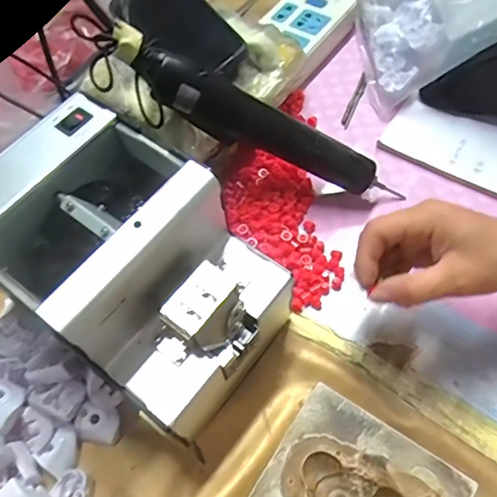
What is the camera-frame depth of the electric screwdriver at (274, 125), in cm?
38.5
